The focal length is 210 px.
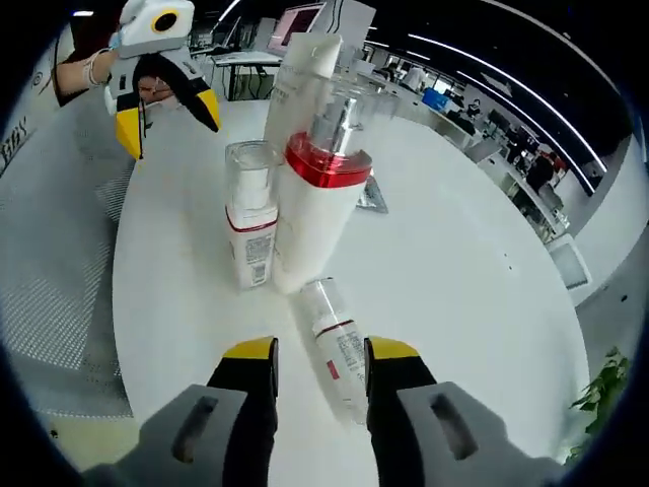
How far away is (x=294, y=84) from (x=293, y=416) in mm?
219

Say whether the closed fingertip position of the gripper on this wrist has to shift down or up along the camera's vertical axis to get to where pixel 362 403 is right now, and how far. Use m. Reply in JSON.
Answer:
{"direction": "down", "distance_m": 0.057}

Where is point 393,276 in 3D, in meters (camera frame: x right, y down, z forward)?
(0.080, 0.036, 0.226)

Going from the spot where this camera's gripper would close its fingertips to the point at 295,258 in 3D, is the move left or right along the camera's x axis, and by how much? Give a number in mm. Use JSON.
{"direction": "left", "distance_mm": 28}

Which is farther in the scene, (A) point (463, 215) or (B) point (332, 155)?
(A) point (463, 215)

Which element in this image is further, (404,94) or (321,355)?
(404,94)

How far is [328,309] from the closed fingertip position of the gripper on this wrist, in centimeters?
3.5

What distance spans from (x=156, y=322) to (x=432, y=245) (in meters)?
0.339

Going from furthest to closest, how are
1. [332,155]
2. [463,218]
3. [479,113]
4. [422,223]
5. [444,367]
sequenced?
[479,113]
[463,218]
[422,223]
[444,367]
[332,155]

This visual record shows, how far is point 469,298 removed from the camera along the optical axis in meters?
0.234

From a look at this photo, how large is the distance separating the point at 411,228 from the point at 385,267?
0.094 m

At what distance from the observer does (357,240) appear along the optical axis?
0.245 m

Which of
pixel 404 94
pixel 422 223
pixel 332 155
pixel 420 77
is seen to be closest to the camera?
pixel 332 155

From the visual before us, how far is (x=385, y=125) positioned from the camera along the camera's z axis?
24.49 inches

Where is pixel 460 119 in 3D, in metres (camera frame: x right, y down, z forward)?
(1.591, -1.429, 1.750)

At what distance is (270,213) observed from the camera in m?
0.116

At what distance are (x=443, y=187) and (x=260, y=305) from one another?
45.7 centimetres

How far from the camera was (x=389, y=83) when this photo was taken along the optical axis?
2.521 meters

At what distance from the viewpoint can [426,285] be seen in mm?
229

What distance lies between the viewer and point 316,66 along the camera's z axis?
8.0 centimetres

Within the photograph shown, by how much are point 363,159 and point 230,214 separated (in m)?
0.077

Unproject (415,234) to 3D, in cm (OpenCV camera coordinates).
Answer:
(13.2, -1.3, 28.2)

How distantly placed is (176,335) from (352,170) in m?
0.174

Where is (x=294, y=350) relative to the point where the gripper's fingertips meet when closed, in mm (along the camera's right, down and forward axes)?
(-33, 29, 27)

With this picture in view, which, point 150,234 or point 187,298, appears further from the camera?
point 150,234

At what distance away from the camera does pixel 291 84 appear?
9.7 centimetres

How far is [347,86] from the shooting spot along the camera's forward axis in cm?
7.1
